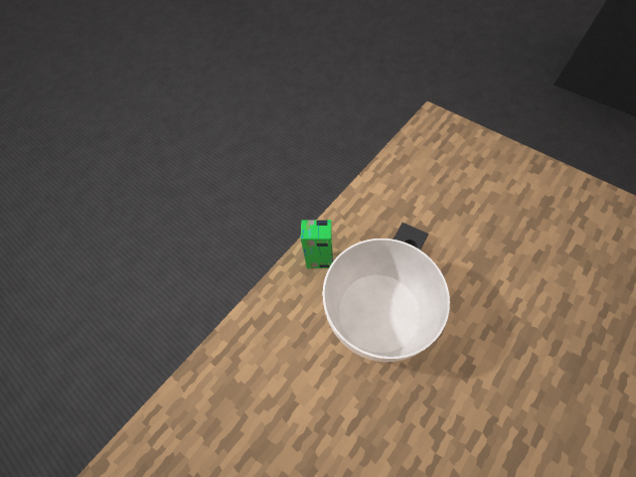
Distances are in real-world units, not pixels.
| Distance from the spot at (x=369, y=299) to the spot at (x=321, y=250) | 10.7 cm |
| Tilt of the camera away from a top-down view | 29 degrees |
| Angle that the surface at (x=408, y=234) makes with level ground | 0 degrees |
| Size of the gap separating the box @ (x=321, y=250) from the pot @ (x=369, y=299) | 1.9 cm |
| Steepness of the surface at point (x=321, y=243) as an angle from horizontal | 89 degrees |
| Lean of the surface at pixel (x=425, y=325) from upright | 24 degrees |
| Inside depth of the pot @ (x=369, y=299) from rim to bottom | 8.1 cm |
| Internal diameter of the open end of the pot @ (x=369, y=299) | 15.7 cm |
